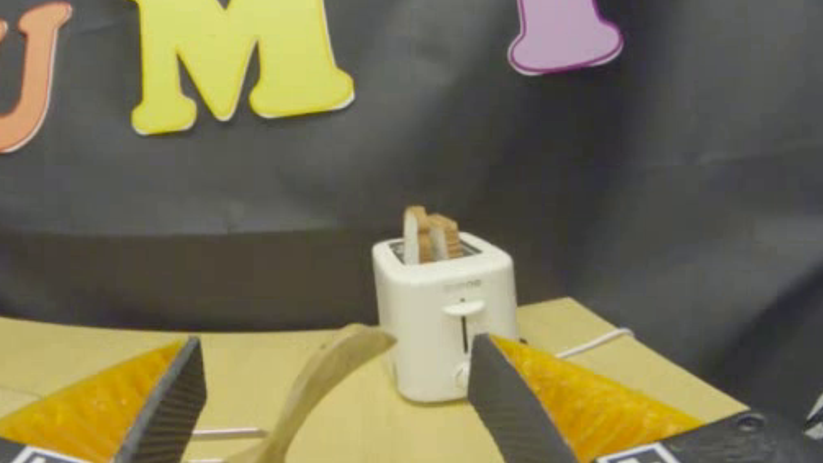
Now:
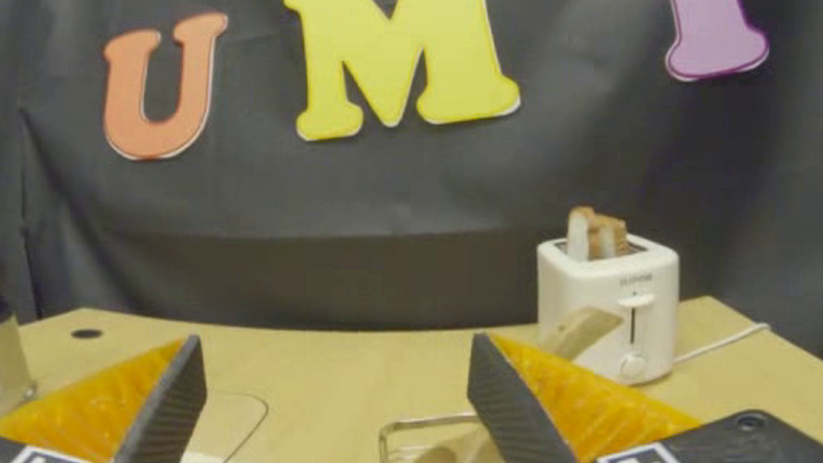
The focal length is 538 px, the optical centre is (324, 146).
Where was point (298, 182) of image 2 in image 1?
[135, 178]
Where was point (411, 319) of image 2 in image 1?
[248, 321]
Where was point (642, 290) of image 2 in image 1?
[470, 296]
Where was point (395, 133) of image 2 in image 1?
[228, 127]
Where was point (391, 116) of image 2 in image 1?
[224, 110]
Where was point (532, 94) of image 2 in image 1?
[367, 87]
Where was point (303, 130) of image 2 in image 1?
[138, 123]
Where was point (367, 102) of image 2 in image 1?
[200, 94]
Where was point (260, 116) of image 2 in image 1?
[99, 109]
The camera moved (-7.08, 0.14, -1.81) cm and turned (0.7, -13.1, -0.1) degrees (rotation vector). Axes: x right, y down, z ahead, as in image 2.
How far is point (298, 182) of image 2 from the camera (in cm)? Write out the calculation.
Same point in image 1: (135, 178)
Lens distortion: too large to triangulate
Depth ≈ 86.8 cm
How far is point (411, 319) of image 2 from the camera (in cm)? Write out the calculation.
Same point in image 1: (248, 321)
Lens distortion: too large to triangulate
Depth ≈ 78.5 cm
